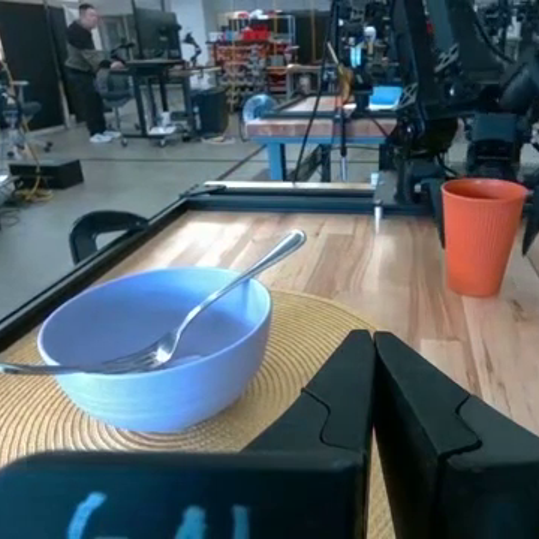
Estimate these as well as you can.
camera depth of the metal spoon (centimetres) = 37.9
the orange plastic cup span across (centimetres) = 7.0
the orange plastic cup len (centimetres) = 12.7
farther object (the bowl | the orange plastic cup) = orange plastic cup
